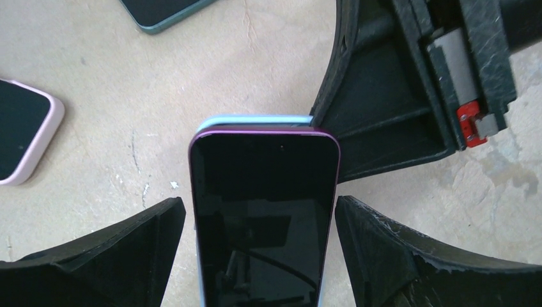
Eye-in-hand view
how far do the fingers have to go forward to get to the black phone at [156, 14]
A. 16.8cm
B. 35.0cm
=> A
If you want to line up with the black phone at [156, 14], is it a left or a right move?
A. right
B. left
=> B
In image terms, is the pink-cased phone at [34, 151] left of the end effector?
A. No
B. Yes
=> B
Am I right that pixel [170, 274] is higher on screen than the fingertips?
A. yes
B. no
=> B
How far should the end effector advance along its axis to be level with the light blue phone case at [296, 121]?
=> 2.5cm
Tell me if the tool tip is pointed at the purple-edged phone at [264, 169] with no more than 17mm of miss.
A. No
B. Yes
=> A
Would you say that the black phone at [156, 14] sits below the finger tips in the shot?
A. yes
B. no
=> B
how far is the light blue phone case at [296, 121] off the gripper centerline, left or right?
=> right 1.8cm
